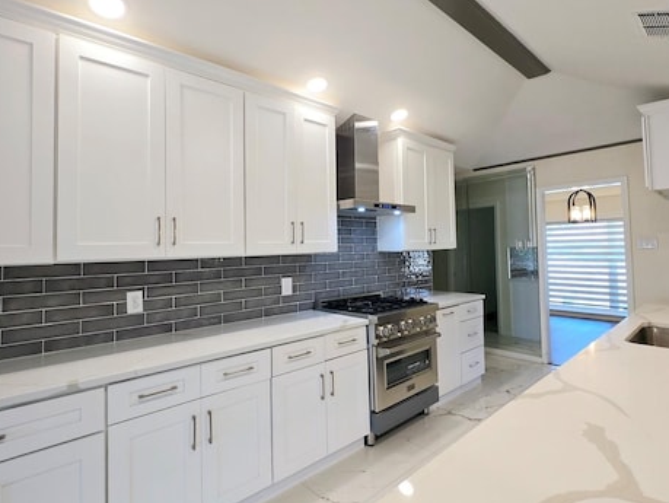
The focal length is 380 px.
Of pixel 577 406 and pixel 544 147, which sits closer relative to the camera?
pixel 577 406

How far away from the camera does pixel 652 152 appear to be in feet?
9.38

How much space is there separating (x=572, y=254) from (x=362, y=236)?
563cm

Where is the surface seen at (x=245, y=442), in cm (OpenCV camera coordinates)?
(-46, 100, 213)

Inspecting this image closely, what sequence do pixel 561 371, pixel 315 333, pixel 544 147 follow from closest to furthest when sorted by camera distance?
1. pixel 561 371
2. pixel 315 333
3. pixel 544 147

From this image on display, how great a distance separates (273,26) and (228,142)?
0.73 meters

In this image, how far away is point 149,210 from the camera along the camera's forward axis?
2061mm

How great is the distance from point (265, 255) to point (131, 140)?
43.2 inches

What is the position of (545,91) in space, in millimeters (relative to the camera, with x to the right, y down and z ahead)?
(2054, -1557, 3488)

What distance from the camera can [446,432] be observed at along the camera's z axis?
2994 millimetres

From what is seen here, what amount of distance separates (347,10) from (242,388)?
226 centimetres

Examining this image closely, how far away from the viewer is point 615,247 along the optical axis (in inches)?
259

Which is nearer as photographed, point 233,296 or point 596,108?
point 233,296

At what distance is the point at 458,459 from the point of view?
0.89 metres

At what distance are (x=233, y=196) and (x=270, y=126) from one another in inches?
22.0

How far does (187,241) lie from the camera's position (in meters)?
2.20

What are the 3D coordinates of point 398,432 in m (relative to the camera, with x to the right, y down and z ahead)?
(0.51, 1.39, 3.02)

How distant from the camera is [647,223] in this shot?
11.7 ft

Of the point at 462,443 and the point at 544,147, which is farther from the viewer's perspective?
the point at 544,147

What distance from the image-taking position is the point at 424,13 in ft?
7.93

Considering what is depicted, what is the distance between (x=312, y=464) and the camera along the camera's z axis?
2499 millimetres

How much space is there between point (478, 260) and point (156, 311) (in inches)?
166

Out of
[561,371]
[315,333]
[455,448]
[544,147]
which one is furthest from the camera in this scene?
[544,147]
